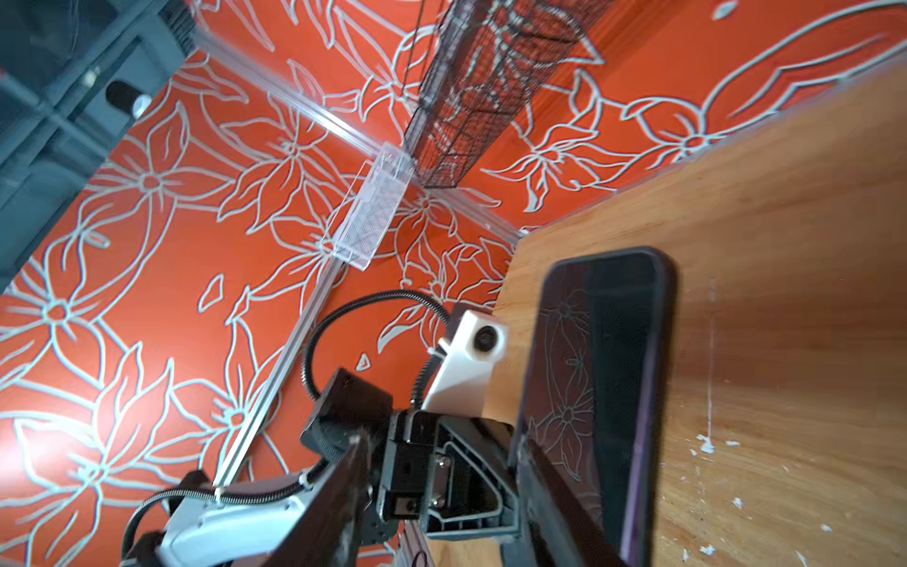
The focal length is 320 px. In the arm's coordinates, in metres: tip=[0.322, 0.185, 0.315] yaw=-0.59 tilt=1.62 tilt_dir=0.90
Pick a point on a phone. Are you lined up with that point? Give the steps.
Phone: pixel (603, 383)
Spot straight below the gripper: below the picture
Offset right in the picture ≈ -0.063 m
Offset up in the picture ≈ 0.279 m
Picture right, in the arm's axes = (cos(yaw), sin(yaw)) = (cos(-0.59), sin(-0.59)) = (0.831, -0.556)
Picture up, in the arm's axes = (-sin(yaw), cos(yaw)) = (0.556, 0.831)
Move = offset right · picture right + offset up · picture up = -0.063 · (0.831, -0.556) + 0.279 · (0.556, 0.831) = (0.103, 0.267) m
Goal = tip + move = (0.322, 0.185) + (0.103, 0.267) = (0.425, 0.452) m
Length of the move = √(0.103² + 0.267²) = 0.286 m
Lined up (within 0.02 m)? 0.286 ≥ 0.02, so no
